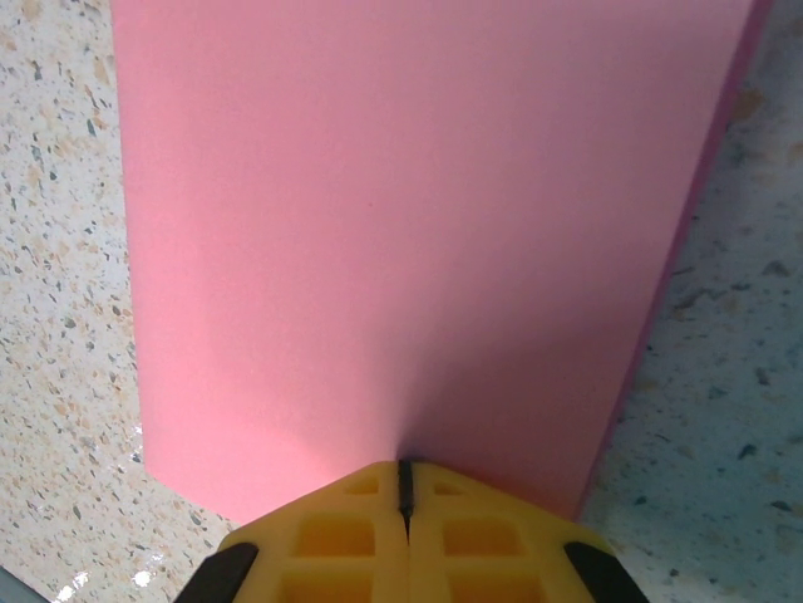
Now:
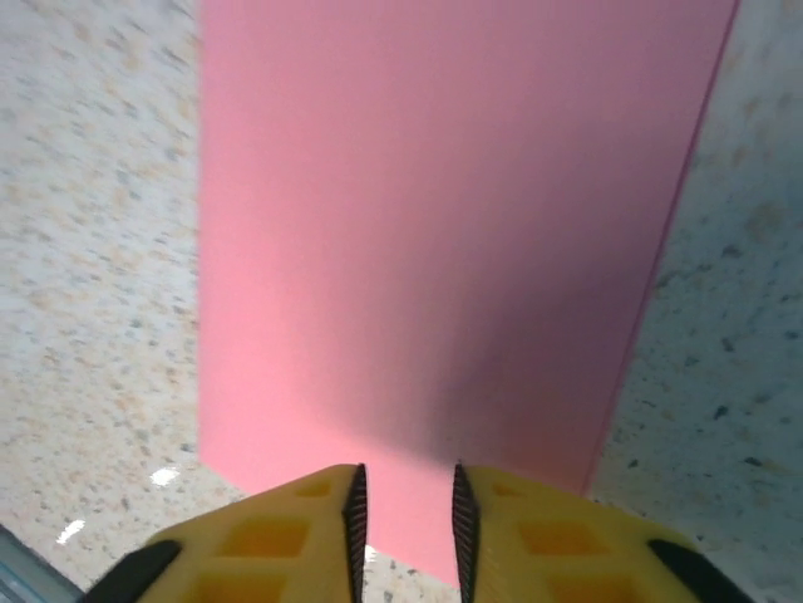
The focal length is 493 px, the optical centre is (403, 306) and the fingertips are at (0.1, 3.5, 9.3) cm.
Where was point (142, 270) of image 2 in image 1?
[71, 264]
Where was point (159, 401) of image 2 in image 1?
[104, 408]
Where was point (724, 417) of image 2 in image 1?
[751, 457]
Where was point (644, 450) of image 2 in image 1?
[654, 487]
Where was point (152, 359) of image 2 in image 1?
[91, 363]
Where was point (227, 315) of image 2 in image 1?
[172, 318]
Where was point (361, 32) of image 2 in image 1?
out of view
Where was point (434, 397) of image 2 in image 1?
[406, 415]
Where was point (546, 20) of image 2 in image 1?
out of view
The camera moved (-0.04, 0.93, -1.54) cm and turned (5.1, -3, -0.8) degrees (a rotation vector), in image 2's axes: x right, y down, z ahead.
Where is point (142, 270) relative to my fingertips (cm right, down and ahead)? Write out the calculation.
Match in image 1: (71, 264)
Lens distortion: small
Without the rotation = (71, 264) rotated by (-5.1, 3, 0.8) degrees = (109, 304)
Parallax in y = 304 - 270 = 34 px
Pixels from centre = 304 - 306 = -2 px
Depth = (focal length * move down - pixels from centre * move ahead) / parallax = (493 * 0.93 - (-2) * (-1.54)) / 34 = (458.49 - 3.08) / 34 = 455.41 / 34 = 13.4 cm
Right of the camera = (x - centre x) * depth / focal length = (142 - 403) * 13.4 / 493 = -7.1 cm
Down from the camera = (y - centre y) * depth / focal length = (270 - 306) * 13.4 / 493 = -1.0 cm
From the fingertips = (right, down, depth) - fingertips = (-7.1, -1.0, 13.4) - (0.1, 3.5, 9.3) = (-7.2, -4.5, 4.1) cm
Is that point where the fingertips would close? no
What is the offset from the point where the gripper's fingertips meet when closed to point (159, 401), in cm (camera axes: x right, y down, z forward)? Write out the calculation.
Match in image 1: (104, 408)
Lens distortion: small
Without the rotation = (104, 408) rotated by (-5.1, 3, 0.8) degrees = (131, 447)
Parallax in y = 447 - 401 = 46 px
Pixels from centre = 447 - 306 = 141 px
Depth = (focal length * move down - pixels from centre * move ahead) / parallax = (493 * 0.93 - 141 * (-1.54)) / 46 = (458.49 - (-217.14)) / 46 = 675.63 / 46 = 14.7 cm
Right of the camera = (x - centre x) * depth / focal length = (159 - 403) * 14.7 / 493 = -7.3 cm
Down from the camera = (y - centre y) * depth / focal length = (401 - 306) * 14.7 / 493 = 2.8 cm
From the fingertips = (right, down, depth) - fingertips = (-7.3, 2.8, 14.7) - (0.1, 3.5, 9.3) = (-7.4, -0.7, 5.4) cm
Is that point where the fingertips would close? no
